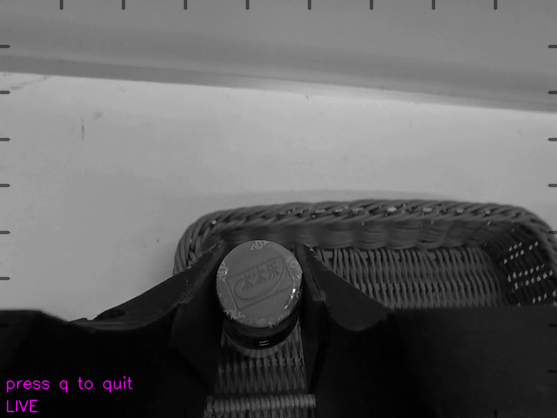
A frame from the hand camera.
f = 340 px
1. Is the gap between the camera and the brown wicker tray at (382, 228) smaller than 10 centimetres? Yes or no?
No.
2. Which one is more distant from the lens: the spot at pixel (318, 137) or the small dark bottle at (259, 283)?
The spot at pixel (318, 137).
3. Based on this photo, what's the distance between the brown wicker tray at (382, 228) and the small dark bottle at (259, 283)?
19 centimetres.
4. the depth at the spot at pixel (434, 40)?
36 centimetres.
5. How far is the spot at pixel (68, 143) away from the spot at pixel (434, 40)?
38 centimetres.
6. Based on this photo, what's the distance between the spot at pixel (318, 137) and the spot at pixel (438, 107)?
16 centimetres.
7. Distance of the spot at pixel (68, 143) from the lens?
31 centimetres.
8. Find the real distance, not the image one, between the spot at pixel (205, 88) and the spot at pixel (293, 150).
12 centimetres.
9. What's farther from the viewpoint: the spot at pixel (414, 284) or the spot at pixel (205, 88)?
The spot at pixel (205, 88).
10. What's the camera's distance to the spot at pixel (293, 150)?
34 centimetres.
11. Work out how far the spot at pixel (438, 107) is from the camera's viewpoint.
39 centimetres.
